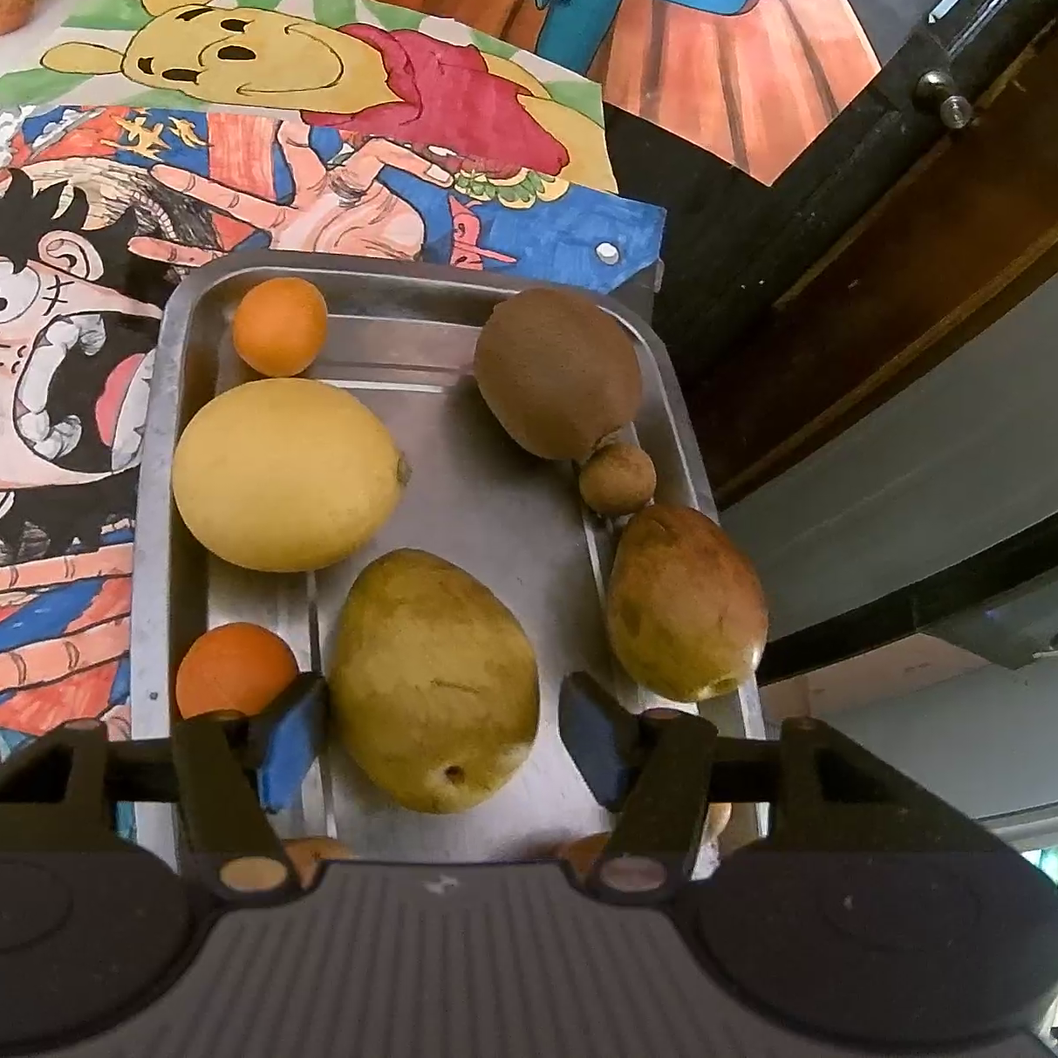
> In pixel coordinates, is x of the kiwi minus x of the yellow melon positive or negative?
positive
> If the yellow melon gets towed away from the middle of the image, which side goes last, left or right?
right
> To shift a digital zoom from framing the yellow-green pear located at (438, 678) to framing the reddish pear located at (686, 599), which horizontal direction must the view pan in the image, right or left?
right
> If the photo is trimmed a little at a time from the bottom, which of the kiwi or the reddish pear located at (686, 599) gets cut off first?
the reddish pear
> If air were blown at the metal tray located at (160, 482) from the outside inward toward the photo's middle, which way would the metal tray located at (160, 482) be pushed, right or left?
right
